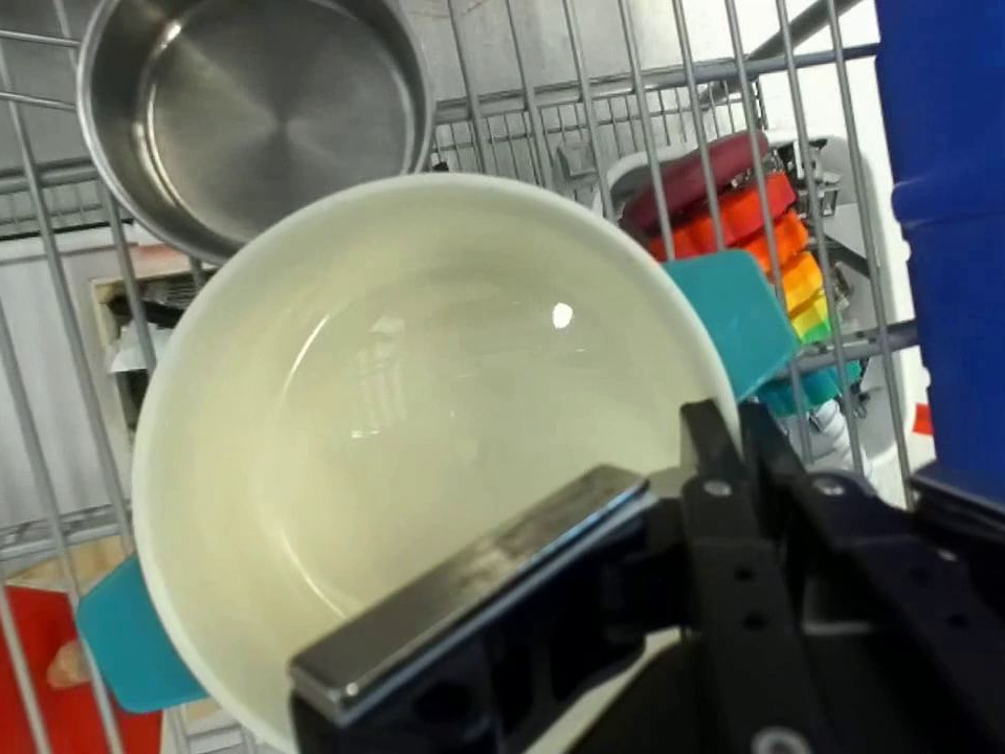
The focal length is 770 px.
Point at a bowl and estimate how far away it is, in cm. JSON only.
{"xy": [422, 419], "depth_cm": 20.3}
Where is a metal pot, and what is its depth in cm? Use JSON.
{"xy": [265, 116], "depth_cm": 24.6}
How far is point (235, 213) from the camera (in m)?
0.244
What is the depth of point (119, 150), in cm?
23.2
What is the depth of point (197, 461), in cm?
17.5
